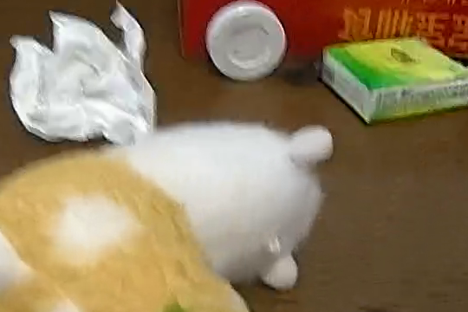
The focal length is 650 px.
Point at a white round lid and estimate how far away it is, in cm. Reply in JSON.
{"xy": [248, 38], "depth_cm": 32.7}
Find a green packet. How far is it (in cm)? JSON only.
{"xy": [396, 80], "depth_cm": 29.6}
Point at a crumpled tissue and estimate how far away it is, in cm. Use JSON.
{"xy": [83, 83], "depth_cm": 28.5}
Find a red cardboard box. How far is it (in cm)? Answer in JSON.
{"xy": [396, 10], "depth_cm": 33.1}
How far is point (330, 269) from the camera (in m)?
0.220
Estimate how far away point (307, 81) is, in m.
0.336
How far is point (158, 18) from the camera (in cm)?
41.6
